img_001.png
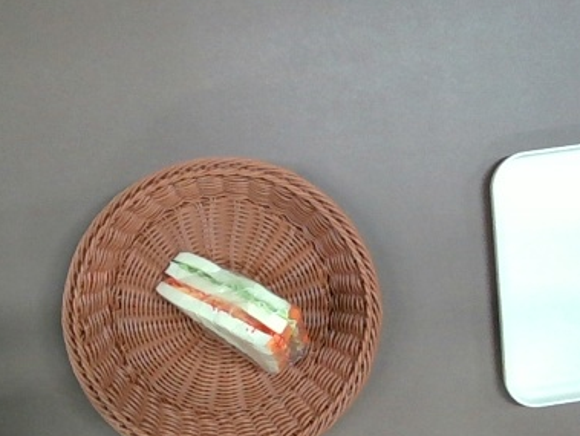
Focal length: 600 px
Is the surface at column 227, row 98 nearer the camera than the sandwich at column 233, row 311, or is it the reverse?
the sandwich at column 233, row 311

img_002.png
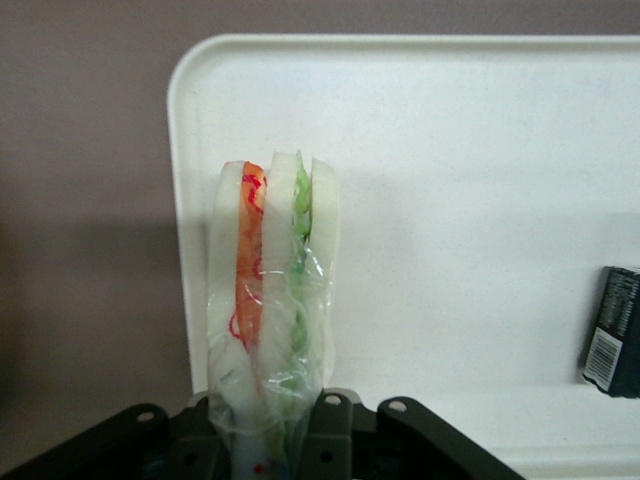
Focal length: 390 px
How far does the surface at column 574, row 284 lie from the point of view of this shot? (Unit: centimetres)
approx. 23.6 cm

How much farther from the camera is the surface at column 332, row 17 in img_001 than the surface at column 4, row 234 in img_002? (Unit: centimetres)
36.9 cm

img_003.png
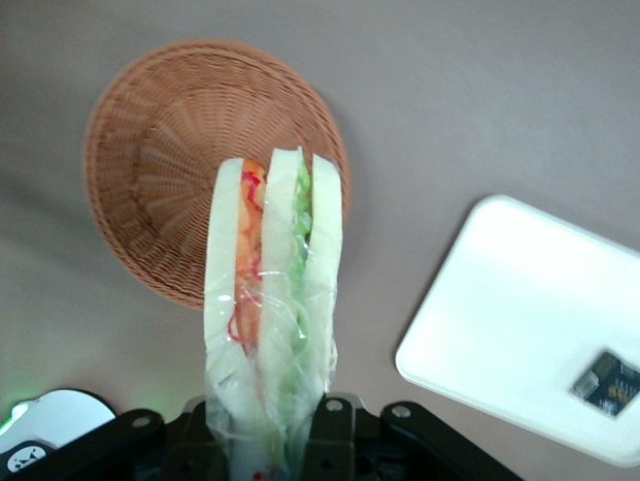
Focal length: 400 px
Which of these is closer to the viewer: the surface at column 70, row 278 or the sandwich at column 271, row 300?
the sandwich at column 271, row 300

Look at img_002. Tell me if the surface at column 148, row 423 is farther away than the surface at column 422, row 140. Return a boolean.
false

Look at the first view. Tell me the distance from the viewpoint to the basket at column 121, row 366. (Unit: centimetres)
approx. 56.5 cm

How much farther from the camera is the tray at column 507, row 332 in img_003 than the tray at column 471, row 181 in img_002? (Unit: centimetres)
29.0 cm

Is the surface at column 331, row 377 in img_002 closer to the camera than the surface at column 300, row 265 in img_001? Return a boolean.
true

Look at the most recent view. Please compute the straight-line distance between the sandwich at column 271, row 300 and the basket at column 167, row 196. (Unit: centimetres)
approx. 41.4 cm

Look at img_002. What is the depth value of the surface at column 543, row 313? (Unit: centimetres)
approx. 23.9 cm

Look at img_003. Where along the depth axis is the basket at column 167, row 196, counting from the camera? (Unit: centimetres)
approx. 48.6 cm

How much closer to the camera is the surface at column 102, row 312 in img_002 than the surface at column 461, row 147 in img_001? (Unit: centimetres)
38.6 cm

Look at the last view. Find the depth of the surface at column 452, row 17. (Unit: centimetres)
approx. 41.7 cm

